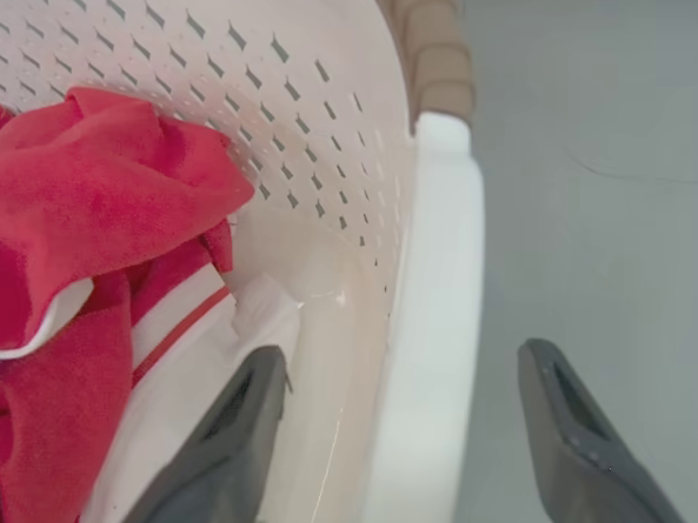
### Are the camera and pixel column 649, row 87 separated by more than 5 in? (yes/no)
yes

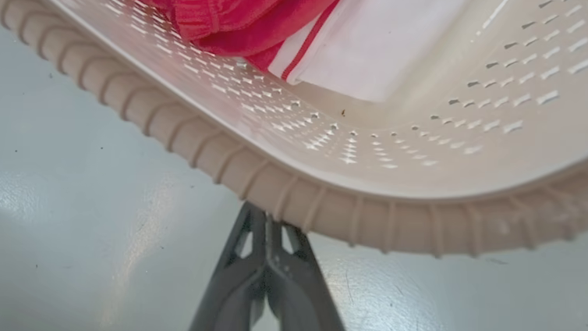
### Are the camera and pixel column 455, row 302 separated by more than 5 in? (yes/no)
yes

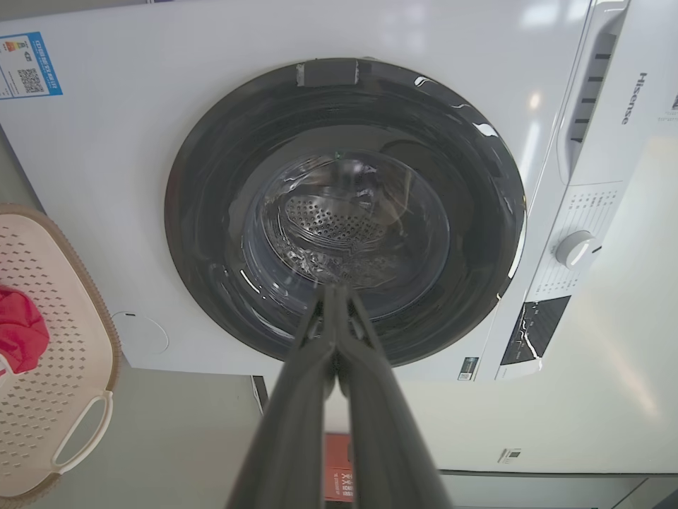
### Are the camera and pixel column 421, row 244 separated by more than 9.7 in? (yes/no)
yes

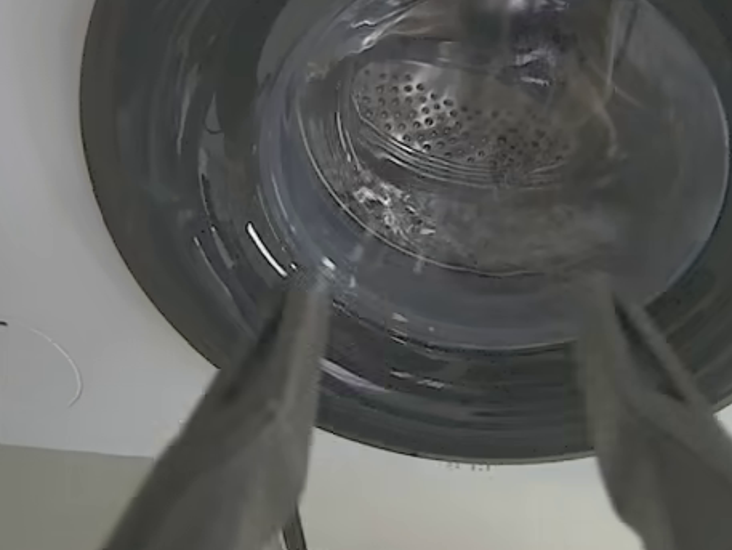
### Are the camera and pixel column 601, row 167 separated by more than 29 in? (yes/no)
no

